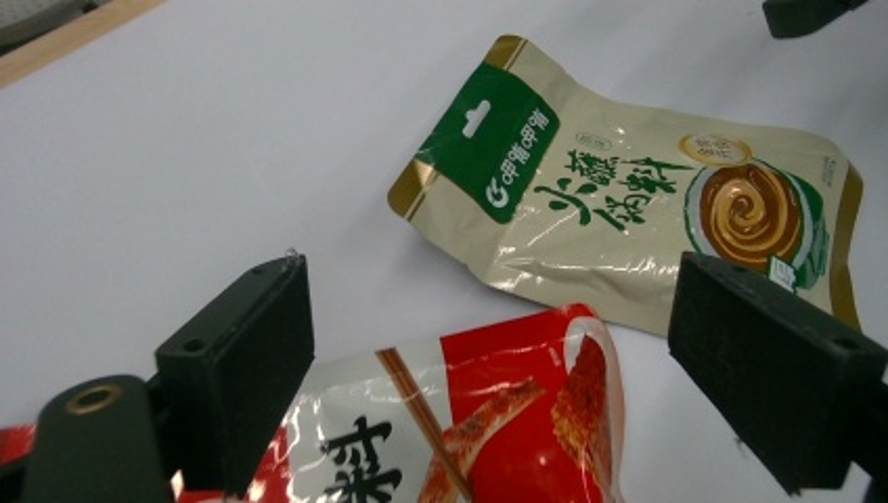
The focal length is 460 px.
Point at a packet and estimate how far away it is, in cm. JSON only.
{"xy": [562, 183], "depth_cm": 20.3}
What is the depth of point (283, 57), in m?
0.282
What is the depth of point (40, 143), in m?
0.260
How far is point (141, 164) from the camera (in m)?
0.244
